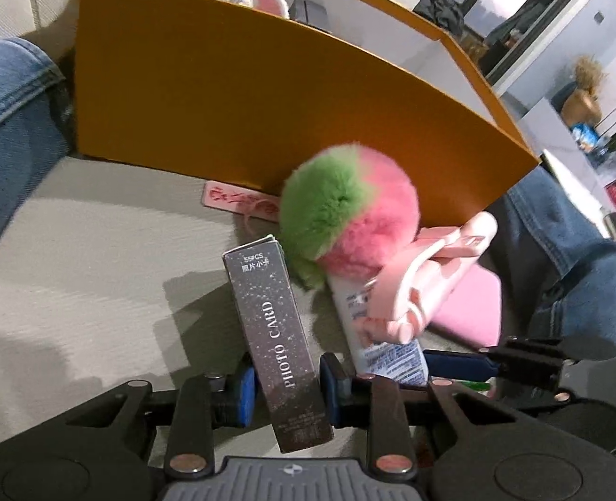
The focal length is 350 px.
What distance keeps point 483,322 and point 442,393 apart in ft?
0.637

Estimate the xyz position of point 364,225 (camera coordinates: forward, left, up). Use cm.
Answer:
(19.3, -3.1, 1.4)

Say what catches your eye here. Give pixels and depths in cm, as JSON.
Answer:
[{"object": "dark photo card box", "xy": [274, 335], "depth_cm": 13.1}, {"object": "pink tag", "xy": [239, 196], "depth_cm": 23.3}]

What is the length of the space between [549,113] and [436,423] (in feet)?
9.940

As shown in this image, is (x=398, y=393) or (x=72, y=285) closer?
(x=398, y=393)

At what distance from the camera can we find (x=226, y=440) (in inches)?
6.23

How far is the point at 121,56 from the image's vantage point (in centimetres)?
14.5

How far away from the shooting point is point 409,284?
18.1 centimetres

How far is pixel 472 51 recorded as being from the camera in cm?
260.1

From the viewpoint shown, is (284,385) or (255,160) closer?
(284,385)

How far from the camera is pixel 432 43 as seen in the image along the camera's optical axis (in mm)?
334

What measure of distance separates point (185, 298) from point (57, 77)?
0.161 metres

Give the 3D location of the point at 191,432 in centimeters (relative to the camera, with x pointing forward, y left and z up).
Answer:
(6.8, 2.6, -4.1)

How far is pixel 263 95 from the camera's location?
0.587 ft

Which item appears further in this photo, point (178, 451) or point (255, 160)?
point (255, 160)

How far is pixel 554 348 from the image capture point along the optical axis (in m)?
0.173

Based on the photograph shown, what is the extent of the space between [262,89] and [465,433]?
0.590 ft

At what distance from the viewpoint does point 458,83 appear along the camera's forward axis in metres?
0.316
